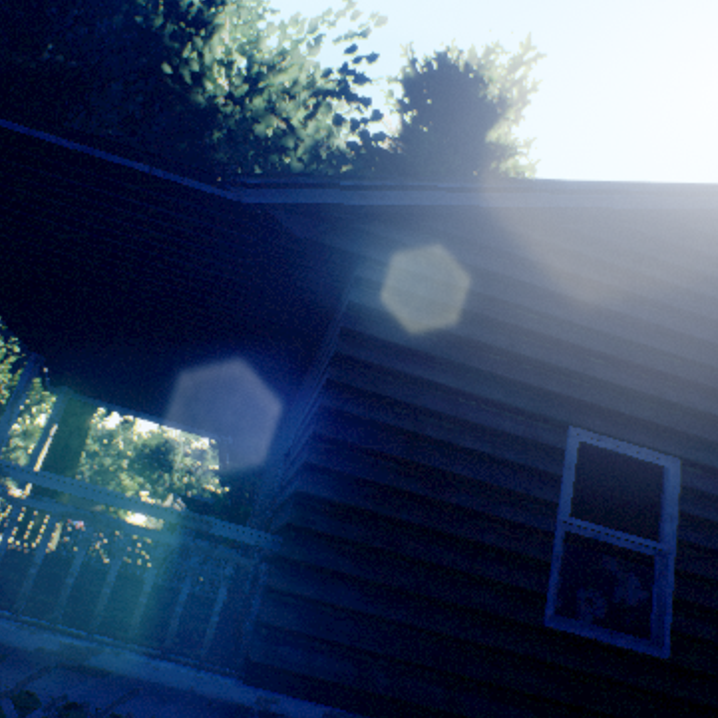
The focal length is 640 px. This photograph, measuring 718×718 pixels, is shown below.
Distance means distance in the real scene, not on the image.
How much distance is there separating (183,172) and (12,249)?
3.68 metres

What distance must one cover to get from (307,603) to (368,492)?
0.92m

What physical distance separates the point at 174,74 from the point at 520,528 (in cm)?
2418

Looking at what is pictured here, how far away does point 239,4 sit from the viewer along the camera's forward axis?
24.0 metres

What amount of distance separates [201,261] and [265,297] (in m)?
0.81

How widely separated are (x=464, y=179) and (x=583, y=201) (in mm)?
1116

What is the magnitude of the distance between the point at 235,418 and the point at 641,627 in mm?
10779

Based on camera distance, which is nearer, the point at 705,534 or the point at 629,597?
the point at 705,534

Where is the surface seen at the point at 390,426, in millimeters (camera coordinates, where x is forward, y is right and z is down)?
(5144, 250, 535)

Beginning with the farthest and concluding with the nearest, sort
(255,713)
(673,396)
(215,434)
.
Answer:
(215,434) → (673,396) → (255,713)

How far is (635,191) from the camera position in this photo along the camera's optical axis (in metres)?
5.62

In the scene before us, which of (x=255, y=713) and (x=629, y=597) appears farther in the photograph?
(x=629, y=597)

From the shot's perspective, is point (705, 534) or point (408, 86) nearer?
point (705, 534)

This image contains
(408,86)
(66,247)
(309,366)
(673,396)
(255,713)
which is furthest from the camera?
(408,86)

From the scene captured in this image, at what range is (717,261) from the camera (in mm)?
6311

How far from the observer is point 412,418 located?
205 inches

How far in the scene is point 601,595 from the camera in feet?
50.7

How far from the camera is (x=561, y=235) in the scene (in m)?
6.03

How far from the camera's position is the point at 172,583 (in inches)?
537

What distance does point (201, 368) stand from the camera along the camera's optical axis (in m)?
10.1

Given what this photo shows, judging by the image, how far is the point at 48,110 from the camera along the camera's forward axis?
20708mm

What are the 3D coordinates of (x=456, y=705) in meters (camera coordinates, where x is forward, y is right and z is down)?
(4.64, 0.69, 2.47)

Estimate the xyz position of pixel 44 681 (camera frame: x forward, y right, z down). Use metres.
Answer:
(4.24, -2.11, 2.15)
